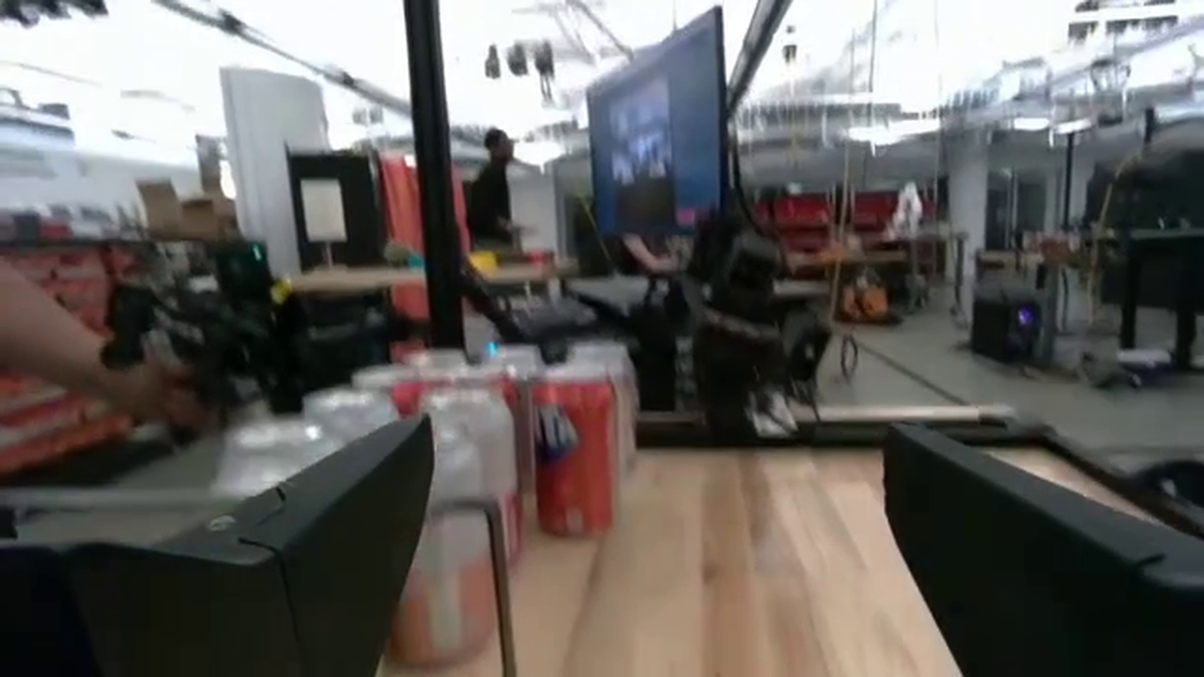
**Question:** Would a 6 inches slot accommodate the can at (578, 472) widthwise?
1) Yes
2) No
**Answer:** 1

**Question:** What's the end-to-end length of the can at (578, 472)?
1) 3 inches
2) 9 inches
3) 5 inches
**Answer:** 3

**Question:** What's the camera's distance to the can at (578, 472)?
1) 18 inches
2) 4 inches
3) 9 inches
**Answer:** 1

